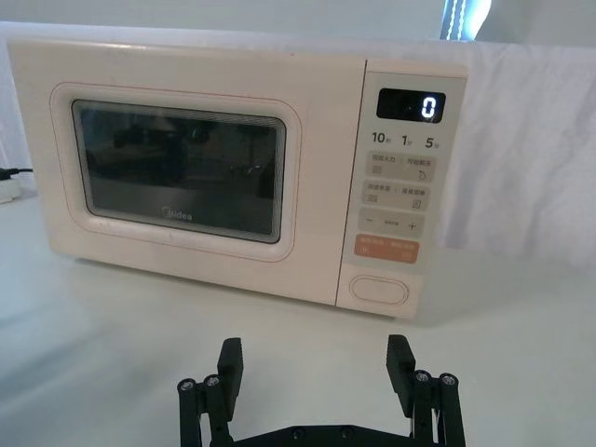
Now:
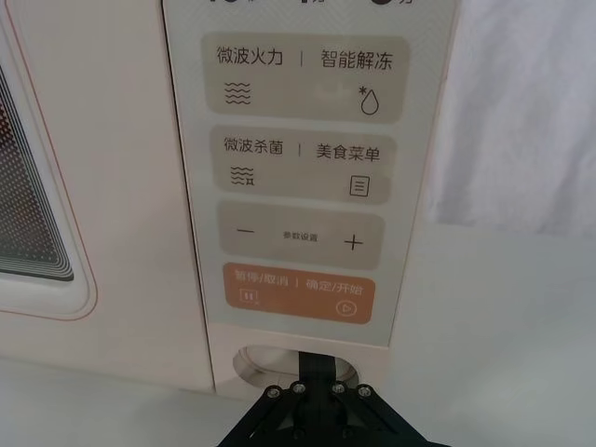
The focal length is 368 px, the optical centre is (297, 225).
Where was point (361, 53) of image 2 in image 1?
[421, 160]
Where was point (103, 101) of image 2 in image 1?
[324, 168]
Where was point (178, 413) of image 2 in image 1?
[313, 316]
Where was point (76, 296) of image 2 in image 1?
[279, 250]
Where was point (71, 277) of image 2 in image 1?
[277, 241]
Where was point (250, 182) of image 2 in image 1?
[375, 200]
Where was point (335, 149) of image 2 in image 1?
[409, 190]
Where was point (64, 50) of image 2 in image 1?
[316, 151]
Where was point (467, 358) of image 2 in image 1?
[460, 308]
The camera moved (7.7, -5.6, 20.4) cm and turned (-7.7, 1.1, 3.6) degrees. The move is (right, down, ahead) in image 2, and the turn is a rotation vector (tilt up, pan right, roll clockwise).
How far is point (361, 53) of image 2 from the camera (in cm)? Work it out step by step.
Match in image 1: (421, 160)
Lens distortion: small
Corrected for the turn = (421, 160) rotated by (7.7, -1.1, -3.6) degrees = (411, 100)
Shift in x = 411 - 361 = 50 px
Pixels from centre = 411 - 297 = 114 px
Depth = (focal length * move right - pixels from centre * move ahead) / shift = (368 * 7.7 - 114 * 20.4) / 50 = (2833.6 - 2325.6) / 50 = 508 / 50 = 10.2 cm
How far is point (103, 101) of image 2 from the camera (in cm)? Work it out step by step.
Match in image 1: (324, 168)
Lens distortion: small
Corrected for the turn = (324, 168) rotated by (7.7, -1.1, -3.6) degrees = (312, 115)
Shift in x = 312 - 103 = 209 px
Pixels from centre = 312 - 297 = 15 px
Depth = (focal length * move right - pixels from centre * move ahead) / shift = (368 * 7.7 - 15 * 20.4) / 209 = (2833.6 - 306) / 209 = 2527.6 / 209 = 12.1 cm
